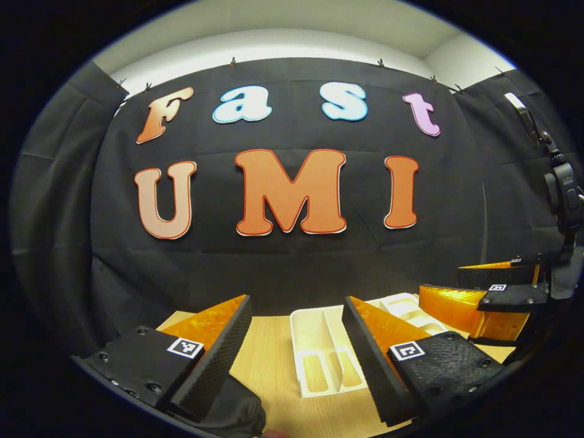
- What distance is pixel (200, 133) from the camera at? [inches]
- 25.0 in.
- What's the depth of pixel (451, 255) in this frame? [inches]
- 27.5 in.
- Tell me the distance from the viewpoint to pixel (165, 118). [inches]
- 24.5 in.
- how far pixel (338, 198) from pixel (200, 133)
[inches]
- 23.7 in.
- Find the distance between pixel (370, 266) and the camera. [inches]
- 27.0 in.
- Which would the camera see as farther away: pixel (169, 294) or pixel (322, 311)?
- Pixel (169, 294).
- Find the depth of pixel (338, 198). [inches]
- 25.8 in.
